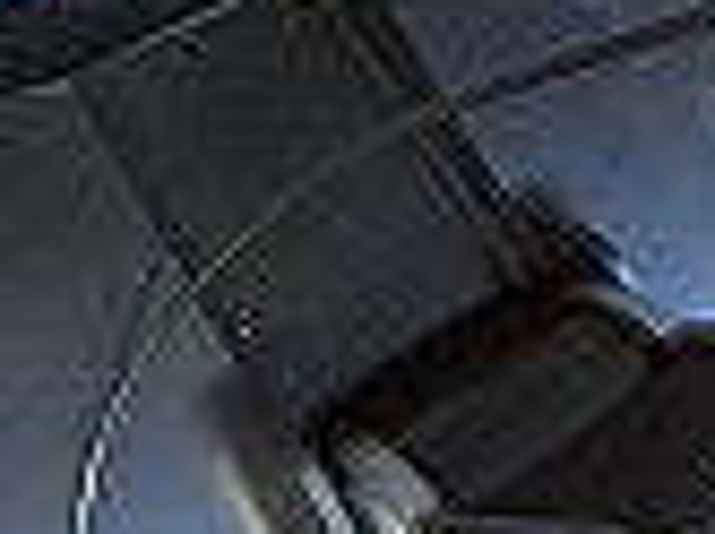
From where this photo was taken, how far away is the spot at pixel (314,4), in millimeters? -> approximately 523 mm
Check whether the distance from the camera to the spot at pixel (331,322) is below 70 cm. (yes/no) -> yes
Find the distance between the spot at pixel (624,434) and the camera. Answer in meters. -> approximately 0.313 m
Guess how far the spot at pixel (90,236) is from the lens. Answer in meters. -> approximately 0.403 m
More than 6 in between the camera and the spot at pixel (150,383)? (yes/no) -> yes
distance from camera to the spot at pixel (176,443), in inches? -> approximately 15.4 in
